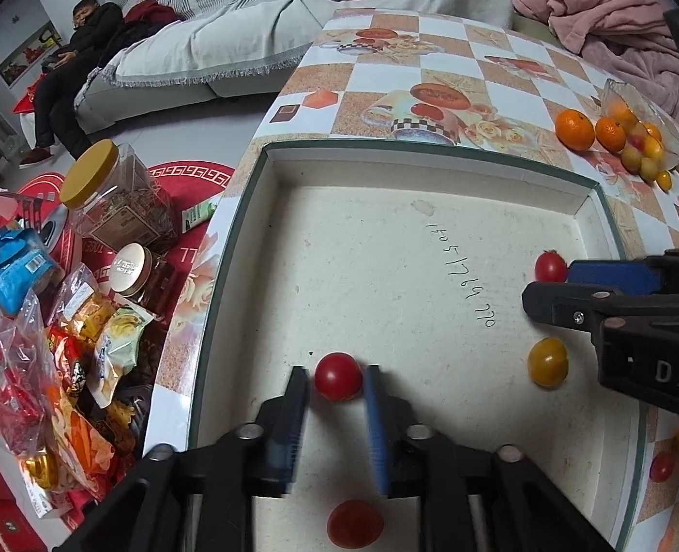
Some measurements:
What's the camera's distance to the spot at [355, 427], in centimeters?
11.8 cm
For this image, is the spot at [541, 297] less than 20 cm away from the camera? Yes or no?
Yes
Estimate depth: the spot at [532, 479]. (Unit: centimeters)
5.0 cm
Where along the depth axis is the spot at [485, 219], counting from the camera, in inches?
6.2 in
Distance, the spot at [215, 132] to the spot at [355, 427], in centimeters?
127.6 cm
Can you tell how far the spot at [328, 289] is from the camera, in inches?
5.8 in
